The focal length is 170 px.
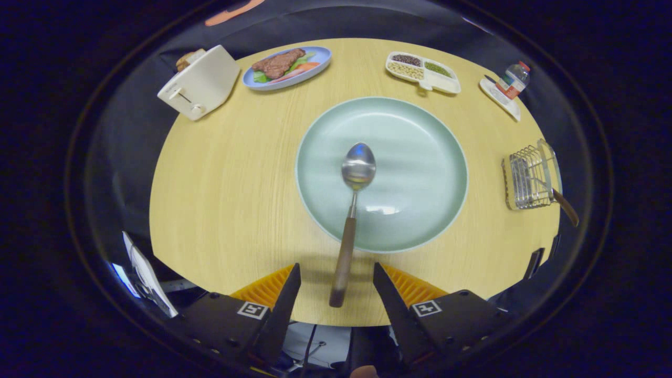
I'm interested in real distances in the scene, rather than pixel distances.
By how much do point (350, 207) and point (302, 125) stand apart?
0.506ft

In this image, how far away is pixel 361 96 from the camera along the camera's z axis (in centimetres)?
23.3

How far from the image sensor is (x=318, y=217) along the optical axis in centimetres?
17.3

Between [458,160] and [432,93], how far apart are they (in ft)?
0.588

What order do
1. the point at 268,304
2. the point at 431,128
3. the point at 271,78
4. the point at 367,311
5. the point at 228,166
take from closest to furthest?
the point at 268,304, the point at 367,311, the point at 431,128, the point at 228,166, the point at 271,78

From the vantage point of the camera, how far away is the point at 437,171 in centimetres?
19.0

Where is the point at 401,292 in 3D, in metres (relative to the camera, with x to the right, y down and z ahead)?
(0.042, 0.080, 0.091)

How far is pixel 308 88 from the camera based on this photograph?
24.6cm

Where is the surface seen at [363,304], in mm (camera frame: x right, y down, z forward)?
(28, 160, 164)

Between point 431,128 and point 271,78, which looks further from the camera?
point 271,78

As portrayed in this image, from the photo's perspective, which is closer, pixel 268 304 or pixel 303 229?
pixel 268 304

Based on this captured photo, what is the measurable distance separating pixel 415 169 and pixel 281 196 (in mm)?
171

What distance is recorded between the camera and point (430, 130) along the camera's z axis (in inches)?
7.67

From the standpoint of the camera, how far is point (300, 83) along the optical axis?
25.2 cm

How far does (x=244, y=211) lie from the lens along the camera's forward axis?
0.658ft

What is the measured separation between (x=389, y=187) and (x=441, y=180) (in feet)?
0.234

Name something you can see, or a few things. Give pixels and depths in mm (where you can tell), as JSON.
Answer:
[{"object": "wire cutlery holder", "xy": [527, 181]}, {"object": "plate", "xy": [420, 157], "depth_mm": 196}, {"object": "table", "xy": [226, 184], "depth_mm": 212}, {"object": "fork", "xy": [564, 205]}, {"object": "spoon", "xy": [353, 210], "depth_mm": 173}]

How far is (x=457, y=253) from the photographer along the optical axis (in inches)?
6.63
